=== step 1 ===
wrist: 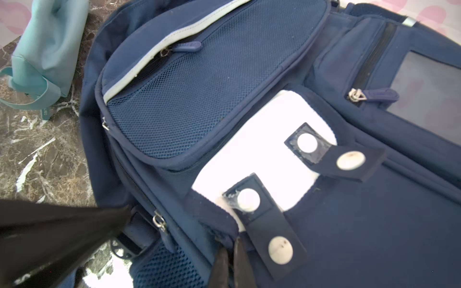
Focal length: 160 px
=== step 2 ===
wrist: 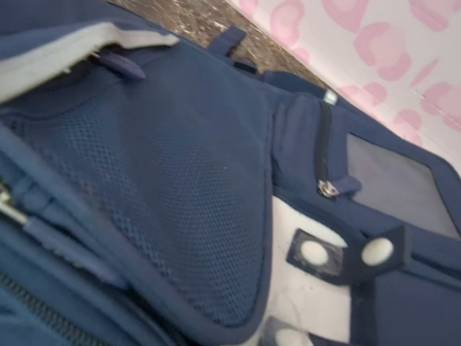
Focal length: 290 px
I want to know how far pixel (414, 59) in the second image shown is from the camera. It's roughly 15.9 inches from the lens.
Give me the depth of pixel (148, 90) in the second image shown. Roughly 4.8 inches.
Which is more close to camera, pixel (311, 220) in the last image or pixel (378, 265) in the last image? It looks like pixel (378, 265) in the last image is nearer.
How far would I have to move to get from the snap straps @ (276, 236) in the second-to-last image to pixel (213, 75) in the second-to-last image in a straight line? My estimate is 4.9 inches.
